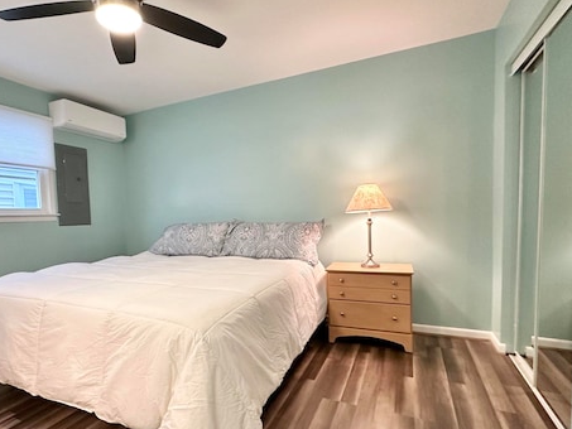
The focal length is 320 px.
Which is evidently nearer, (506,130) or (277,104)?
(506,130)

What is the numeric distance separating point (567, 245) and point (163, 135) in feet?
12.3

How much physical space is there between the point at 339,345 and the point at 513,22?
2.54m

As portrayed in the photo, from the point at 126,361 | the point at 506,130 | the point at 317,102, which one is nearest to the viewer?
the point at 126,361

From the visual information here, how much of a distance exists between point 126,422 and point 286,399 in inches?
36.8

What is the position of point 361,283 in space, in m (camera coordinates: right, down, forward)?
(0.57, 0.56, 2.57)

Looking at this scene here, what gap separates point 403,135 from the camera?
296 centimetres

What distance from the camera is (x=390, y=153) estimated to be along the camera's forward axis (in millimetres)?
2990

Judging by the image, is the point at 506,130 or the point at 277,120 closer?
the point at 506,130

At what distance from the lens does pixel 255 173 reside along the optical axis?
3.43 meters

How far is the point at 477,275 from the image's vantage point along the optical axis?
2.77 m

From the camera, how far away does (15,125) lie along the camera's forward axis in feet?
9.28

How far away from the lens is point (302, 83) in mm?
3267

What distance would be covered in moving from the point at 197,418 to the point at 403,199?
8.05 ft

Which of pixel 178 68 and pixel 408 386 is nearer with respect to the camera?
pixel 408 386

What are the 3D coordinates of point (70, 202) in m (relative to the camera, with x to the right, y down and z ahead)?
(-2.47, -0.13, 3.37)

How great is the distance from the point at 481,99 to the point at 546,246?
1.38m

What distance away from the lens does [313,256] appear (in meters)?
2.80

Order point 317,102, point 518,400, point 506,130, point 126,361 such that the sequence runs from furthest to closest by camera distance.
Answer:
point 317,102 → point 506,130 → point 518,400 → point 126,361

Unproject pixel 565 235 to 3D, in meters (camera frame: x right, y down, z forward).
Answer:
(1.36, 0.12, 1.75)

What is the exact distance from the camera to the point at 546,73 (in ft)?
6.53

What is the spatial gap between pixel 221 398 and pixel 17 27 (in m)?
2.73

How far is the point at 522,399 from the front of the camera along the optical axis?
1.89m
